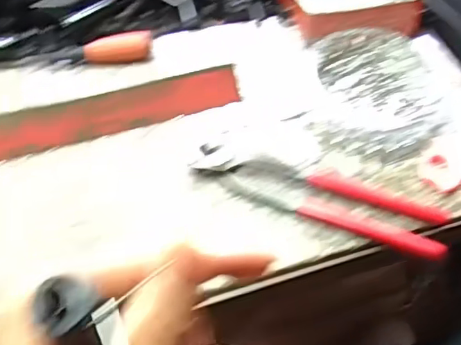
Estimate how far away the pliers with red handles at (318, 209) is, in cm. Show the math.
Endpoints: (190, 163), (448, 253)
Physical span ≈ 20.9 cm
Span in pixels = √((448 − 190)² + (253 − 163)²) = 273 px
Focal length ≈ 540 px
Depth = focal length × physical span ÷ span in pixels = 540 × 20.9 ÷ 273 = 41.3 cm
